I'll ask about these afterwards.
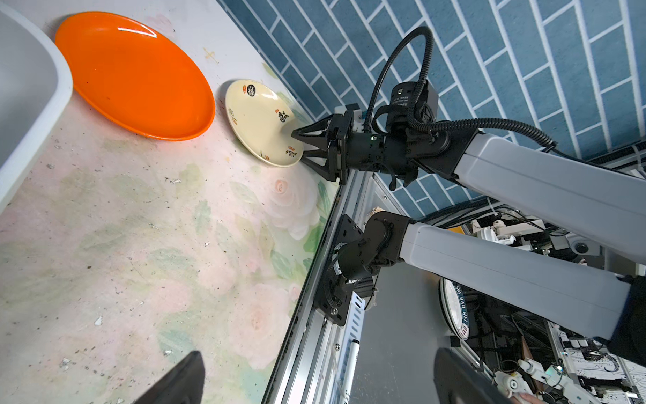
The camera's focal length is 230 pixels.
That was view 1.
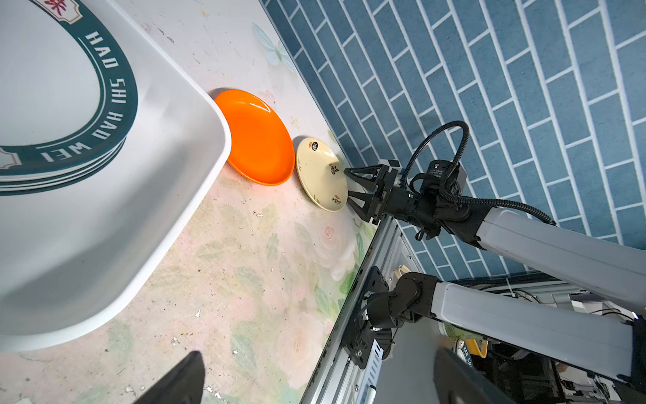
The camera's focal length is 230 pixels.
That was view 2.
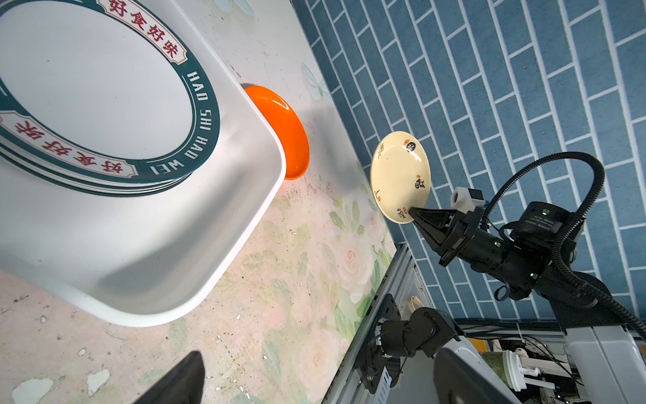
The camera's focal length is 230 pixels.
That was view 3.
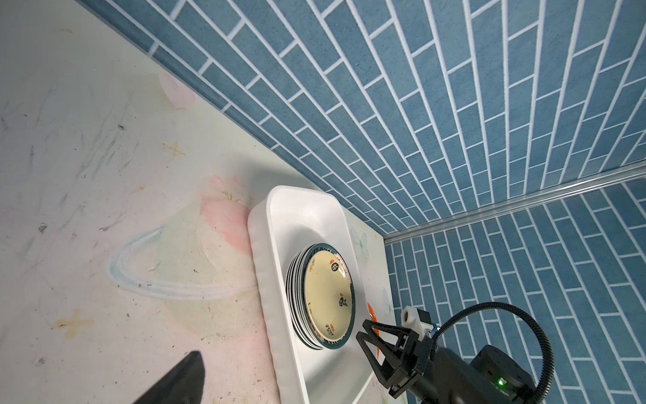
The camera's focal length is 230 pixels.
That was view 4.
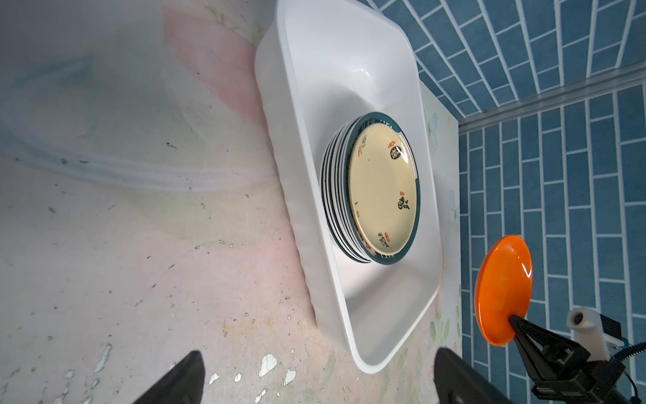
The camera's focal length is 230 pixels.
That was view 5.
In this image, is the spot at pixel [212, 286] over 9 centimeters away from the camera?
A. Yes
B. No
A
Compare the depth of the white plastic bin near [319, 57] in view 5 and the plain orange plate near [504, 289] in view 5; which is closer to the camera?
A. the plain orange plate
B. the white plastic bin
B
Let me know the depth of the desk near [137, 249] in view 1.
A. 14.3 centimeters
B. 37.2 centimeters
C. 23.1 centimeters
C
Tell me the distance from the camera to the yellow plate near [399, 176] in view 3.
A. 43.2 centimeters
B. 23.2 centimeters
A
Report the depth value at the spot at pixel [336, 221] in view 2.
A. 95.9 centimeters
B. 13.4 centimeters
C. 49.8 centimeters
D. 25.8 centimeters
C
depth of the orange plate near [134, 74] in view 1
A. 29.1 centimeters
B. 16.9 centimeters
A
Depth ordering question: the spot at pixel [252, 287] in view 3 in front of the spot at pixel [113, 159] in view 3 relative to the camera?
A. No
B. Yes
A
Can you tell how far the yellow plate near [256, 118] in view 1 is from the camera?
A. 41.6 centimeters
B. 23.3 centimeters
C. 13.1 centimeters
A
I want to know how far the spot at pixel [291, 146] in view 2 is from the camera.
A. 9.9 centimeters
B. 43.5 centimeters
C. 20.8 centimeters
B
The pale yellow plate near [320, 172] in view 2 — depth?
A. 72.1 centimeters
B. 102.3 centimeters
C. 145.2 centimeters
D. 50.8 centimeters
D
